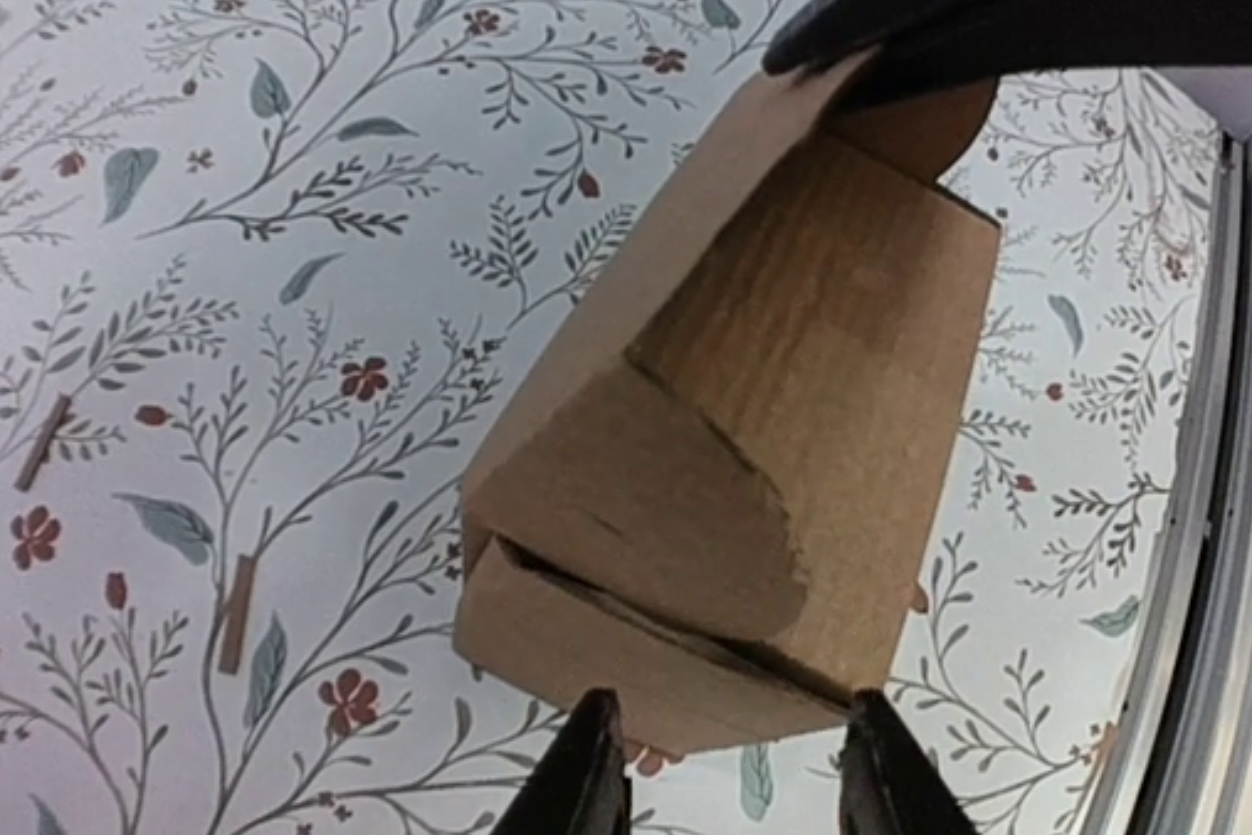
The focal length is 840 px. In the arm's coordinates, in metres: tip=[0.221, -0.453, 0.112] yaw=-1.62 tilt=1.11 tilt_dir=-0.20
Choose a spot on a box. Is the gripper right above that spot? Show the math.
Box: at (700, 495)
Where the gripper would land: (595, 783)
Gap right in the picture ~ -0.010 m, after correcting for the viewing angle (in raw pixels, the point is right of the landing spot)
Gap up in the picture ~ 0.024 m
Picture right, in the arm's axes = (cos(yaw), sin(yaw)) = (cos(-1.62), sin(-1.62)) = (-0.049, -0.999)
Picture up, in the arm's axes = (-sin(yaw), cos(yaw)) = (0.999, -0.049)
Move = gap right * picture right + gap up * picture up = -0.010 * (-0.049, -0.999) + 0.024 * (0.999, -0.049) = (0.024, 0.009) m
Target = tip + move = (0.221, -0.453) + (0.024, 0.009) = (0.245, -0.444) m
Distance to move = sqrt(0.024**2 + 0.009**2) = 0.026 m
Lined up (within 0.02 m)? 0.026 >= 0.02, so no
